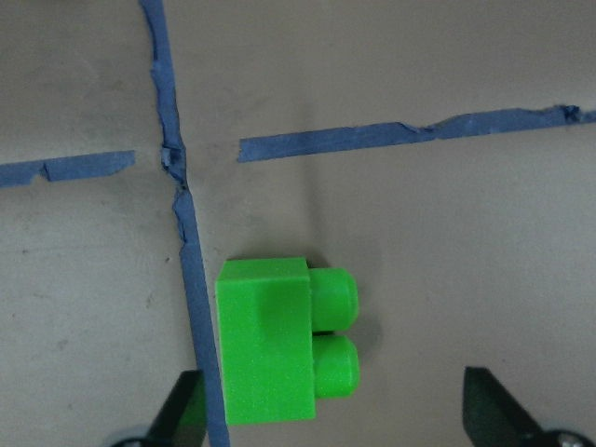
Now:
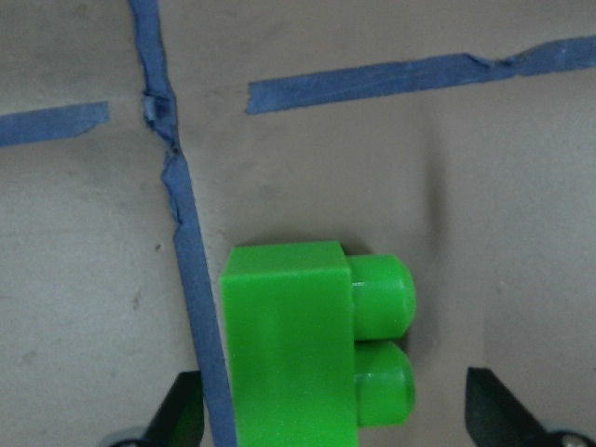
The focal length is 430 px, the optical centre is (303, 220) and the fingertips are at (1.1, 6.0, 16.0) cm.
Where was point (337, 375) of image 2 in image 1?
[300, 359]
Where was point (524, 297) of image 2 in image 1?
[446, 303]
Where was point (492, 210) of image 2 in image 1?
[420, 236]
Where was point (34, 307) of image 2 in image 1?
[68, 305]
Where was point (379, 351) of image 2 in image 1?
[332, 341]
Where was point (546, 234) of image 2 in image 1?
[461, 255]
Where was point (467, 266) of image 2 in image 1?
[401, 278]
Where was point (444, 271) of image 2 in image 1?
[384, 281]
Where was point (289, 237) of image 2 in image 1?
[267, 254]
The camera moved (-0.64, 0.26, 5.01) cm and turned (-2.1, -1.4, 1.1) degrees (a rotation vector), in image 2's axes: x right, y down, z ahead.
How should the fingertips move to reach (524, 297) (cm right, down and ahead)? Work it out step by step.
In image 1: (446, 303)
Lens distortion: small
Corrected for the turn = (446, 303) rotated by (2.1, 1.4, -1.1) degrees = (458, 285)
Disparity in x = 458 - 524 = -66 px
Pixels from centre = 458 - 303 = 155 px
Depth = (focal length × move right - pixels from centre × move ahead) / disparity = (430 × (-0.64) - 155 × 5.01) / (-66) = (-275.2 - 776.55) / (-66) = -1051.75 / (-66) = 15.9 cm
Right of the camera = (x - centre x) × depth / focal length = (524 - 303) × 15.9 / 430 = 8.2 cm
Down from the camera = (y - centre y) × depth / focal length = (297 - 220) × 15.9 / 430 = 2.8 cm
From the fingertips = (right, down, depth) - fingertips = (8.2, 2.8, 15.9) - (1.1, 6.0, 16.0) = (7.1, -3.2, -0.1) cm
If I closed now, would that point be between the fingertips? no
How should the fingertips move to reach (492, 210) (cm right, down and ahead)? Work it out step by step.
In image 1: (420, 236)
Lens distortion: small
Corrected for the turn = (420, 236) rotated by (2.1, 1.4, -1.1) degrees = (431, 218)
Disparity in x = 431 - 492 = -61 px
Pixels from centre = 431 - 303 = 128 px
Depth = (focal length × move right - pixels from centre × move ahead) / disparity = (430 × (-0.64) - 128 × 5.01) / (-61) = (-275.2 - 641.28) / (-61) = -916.48 / (-61) = 15.0 cm
Right of the camera = (x - centre x) × depth / focal length = (492 - 303) × 15.0 / 430 = 6.6 cm
Down from the camera = (y - centre y) × depth / focal length = (210 - 220) × 15.0 / 430 = -0.3 cm
From the fingertips = (right, down, depth) - fingertips = (6.6, -0.3, 15.0) - (1.1, 6.0, 16.0) = (5.5, -6.3, -1.0) cm
If I closed now, would that point be between the fingertips? no
